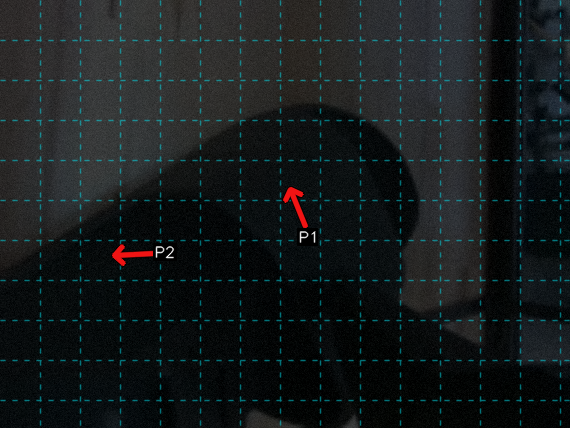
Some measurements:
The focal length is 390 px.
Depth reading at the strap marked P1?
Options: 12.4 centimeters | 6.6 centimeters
12.4 centimeters
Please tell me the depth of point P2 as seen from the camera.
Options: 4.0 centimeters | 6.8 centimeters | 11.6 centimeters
11.6 centimeters
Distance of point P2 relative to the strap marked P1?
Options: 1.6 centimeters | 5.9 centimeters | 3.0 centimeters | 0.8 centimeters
5.9 centimeters
